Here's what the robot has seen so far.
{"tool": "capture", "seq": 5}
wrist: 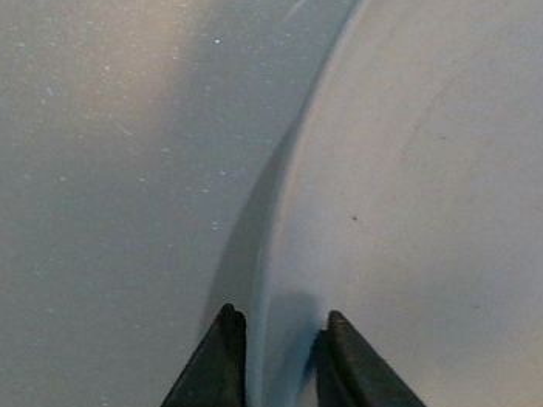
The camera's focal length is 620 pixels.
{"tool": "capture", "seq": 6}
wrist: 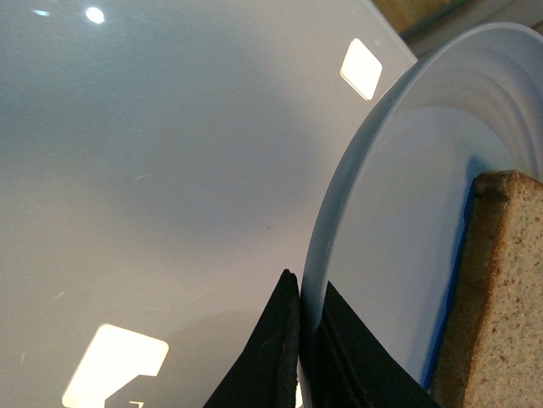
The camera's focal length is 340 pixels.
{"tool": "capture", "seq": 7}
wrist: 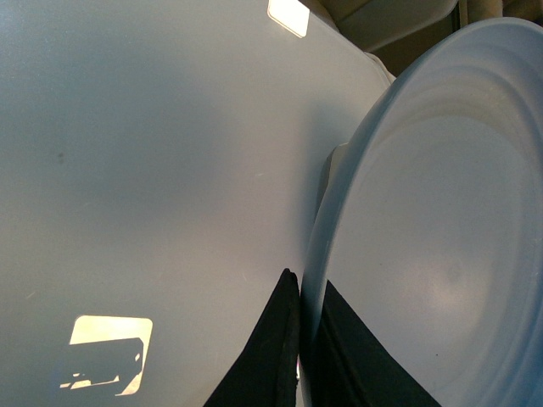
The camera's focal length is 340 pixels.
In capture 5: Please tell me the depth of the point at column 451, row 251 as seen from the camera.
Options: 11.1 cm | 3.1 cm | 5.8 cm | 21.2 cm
11.1 cm
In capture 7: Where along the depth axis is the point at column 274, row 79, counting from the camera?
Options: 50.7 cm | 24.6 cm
50.7 cm
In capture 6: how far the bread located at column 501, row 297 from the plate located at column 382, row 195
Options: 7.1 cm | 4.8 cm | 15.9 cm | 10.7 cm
7.1 cm
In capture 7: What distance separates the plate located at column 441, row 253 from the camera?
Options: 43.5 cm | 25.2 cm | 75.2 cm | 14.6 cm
14.6 cm
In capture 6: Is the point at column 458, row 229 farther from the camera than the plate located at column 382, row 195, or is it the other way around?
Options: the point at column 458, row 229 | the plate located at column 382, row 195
the point at column 458, row 229
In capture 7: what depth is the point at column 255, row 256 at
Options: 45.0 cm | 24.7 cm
45.0 cm
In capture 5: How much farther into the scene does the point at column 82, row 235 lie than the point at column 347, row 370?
2.1 cm
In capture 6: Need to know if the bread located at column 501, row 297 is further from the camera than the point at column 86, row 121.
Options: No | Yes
No
